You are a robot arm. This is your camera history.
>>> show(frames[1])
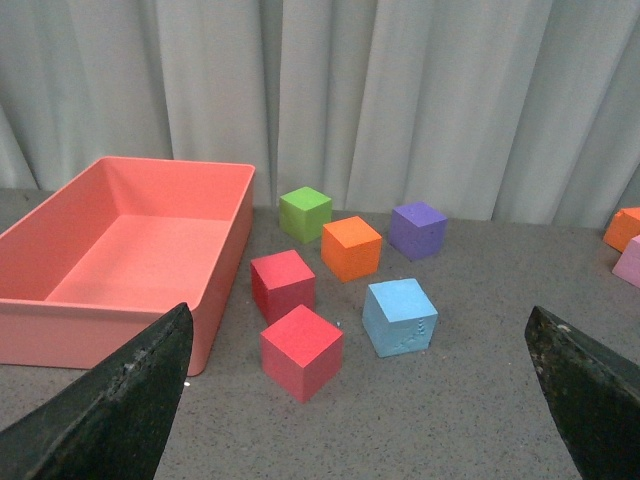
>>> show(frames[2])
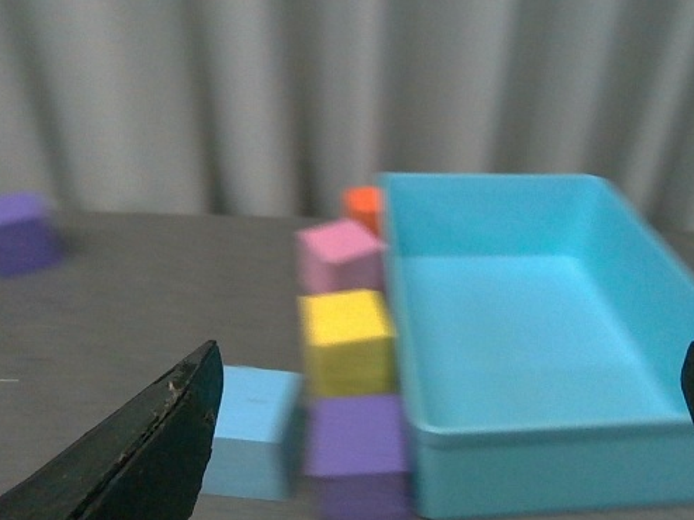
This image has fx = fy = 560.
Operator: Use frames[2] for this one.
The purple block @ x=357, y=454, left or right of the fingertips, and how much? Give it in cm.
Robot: left: 3.2
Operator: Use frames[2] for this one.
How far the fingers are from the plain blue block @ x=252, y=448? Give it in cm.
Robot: 29.3
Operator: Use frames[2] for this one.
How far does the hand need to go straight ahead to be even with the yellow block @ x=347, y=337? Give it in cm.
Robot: 25.0
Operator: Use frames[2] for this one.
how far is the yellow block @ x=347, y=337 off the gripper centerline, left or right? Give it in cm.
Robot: left: 4.5
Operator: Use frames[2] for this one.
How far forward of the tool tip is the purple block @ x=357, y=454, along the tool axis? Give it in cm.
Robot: 15.1
